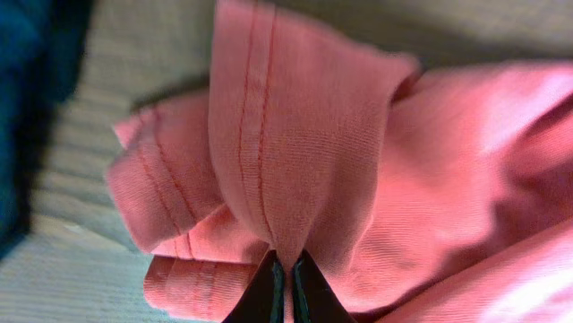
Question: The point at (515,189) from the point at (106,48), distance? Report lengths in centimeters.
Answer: 19.5 centimeters

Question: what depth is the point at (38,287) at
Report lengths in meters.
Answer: 0.142 meters

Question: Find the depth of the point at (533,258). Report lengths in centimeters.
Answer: 13.5 centimeters

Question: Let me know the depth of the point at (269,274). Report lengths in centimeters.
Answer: 7.4 centimeters

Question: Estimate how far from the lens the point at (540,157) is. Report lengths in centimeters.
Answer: 13.5 centimeters

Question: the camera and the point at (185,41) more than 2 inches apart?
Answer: Yes

